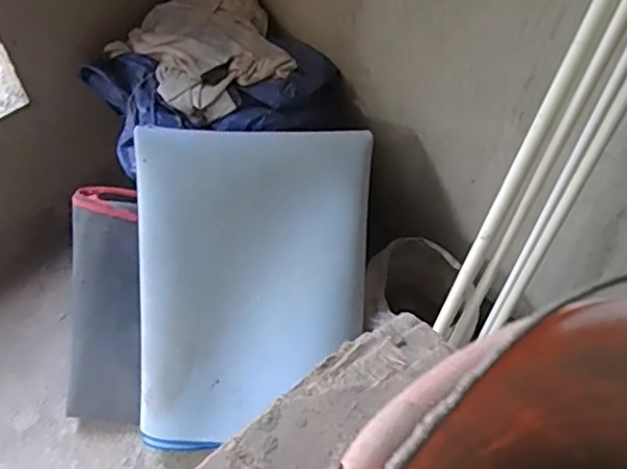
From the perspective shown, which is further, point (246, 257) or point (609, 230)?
point (246, 257)

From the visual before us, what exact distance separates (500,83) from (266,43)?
1.649ft

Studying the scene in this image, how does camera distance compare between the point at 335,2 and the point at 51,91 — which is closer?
the point at 335,2

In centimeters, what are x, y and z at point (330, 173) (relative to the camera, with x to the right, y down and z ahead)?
(3.2, -11.5, 115.3)

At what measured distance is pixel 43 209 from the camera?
149.1 cm

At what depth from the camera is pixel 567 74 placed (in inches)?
25.77

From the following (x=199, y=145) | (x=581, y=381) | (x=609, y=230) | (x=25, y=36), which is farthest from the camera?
(x=25, y=36)

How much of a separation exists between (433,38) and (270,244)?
48.0 cm

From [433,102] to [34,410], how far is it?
1.08 m

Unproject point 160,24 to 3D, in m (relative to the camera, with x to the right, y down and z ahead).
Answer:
(-0.332, -0.456, 1.325)

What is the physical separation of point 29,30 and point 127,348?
27.43 inches

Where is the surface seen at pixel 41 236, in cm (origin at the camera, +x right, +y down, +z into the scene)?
(-67.7, 0.4, 151.6)

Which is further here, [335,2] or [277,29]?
[277,29]

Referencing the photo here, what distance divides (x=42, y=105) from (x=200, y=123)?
0.42 m

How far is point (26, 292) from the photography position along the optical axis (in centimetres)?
151.7

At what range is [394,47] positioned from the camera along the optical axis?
111.8 centimetres

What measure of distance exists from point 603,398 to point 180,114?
1.09 metres

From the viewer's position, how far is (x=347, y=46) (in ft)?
3.99

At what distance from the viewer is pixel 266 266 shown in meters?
1.20

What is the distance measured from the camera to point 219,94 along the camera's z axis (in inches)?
47.34

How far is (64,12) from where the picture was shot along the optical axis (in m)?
1.29

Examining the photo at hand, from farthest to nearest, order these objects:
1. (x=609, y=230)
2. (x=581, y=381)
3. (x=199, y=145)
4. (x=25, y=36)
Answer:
(x=25, y=36) > (x=199, y=145) > (x=609, y=230) > (x=581, y=381)

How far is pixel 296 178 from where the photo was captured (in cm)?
115.9
